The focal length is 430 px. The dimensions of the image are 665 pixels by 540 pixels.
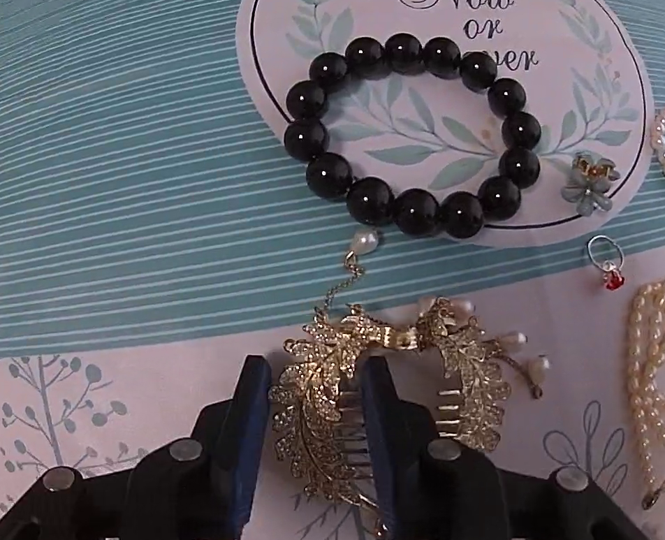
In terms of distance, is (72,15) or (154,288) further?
(72,15)

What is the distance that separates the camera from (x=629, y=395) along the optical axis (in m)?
0.129

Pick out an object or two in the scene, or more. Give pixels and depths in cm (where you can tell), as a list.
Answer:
- black bracelet (413, 136)
- comb (482, 383): 12.5 cm

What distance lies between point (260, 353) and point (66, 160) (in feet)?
0.363

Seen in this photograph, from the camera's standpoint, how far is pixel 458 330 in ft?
0.423

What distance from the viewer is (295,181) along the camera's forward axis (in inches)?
5.67

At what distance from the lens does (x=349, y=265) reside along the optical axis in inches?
5.43

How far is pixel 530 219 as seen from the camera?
0.143m

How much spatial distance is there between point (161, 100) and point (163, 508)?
146mm

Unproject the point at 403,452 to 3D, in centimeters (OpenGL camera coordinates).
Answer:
(1.4, -3.7, -8.0)

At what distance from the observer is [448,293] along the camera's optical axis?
0.137 meters

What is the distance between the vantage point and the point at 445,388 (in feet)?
0.417

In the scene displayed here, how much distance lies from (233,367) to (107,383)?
0.150 ft

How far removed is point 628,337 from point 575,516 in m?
0.106

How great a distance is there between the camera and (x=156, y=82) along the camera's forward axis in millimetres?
153

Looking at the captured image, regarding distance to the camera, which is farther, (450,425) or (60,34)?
(60,34)

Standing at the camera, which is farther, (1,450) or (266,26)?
(266,26)

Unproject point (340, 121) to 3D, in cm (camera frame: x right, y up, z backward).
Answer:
(0.3, 5.4, -14.9)
